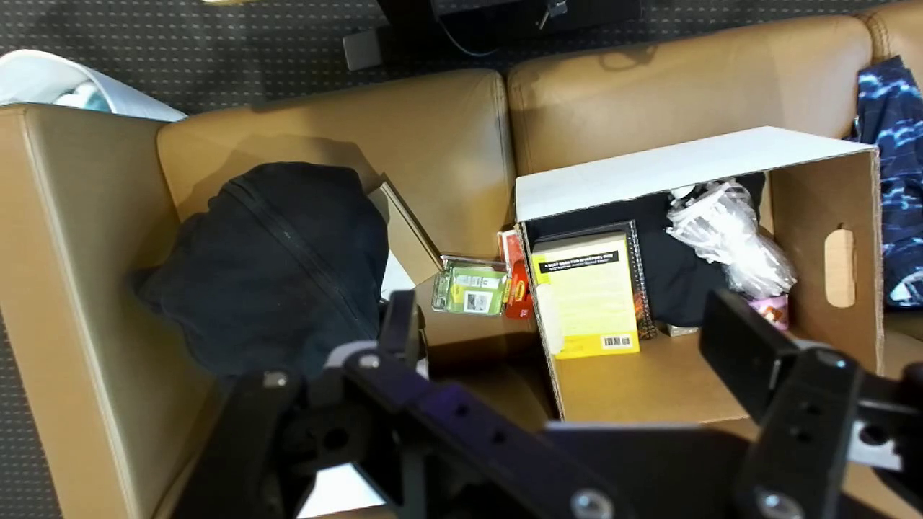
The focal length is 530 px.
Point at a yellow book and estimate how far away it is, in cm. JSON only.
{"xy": [588, 296], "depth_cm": 82.6}
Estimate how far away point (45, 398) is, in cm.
67.5
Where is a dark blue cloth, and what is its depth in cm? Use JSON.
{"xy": [898, 165], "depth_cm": 79.7}
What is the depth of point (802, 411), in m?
0.092
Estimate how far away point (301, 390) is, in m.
0.107
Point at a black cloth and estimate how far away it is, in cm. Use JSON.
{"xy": [673, 266], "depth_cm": 83.2}
